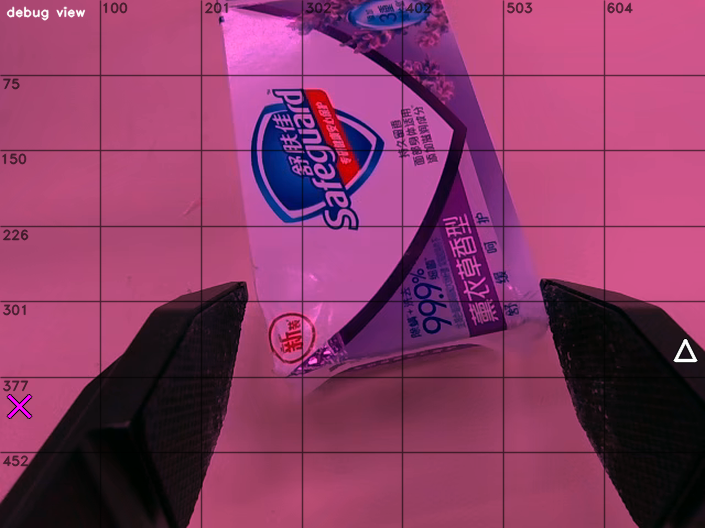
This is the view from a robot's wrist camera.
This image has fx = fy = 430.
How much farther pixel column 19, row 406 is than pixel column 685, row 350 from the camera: 1.8 inches.
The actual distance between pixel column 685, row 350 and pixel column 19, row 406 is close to 5.8 inches.
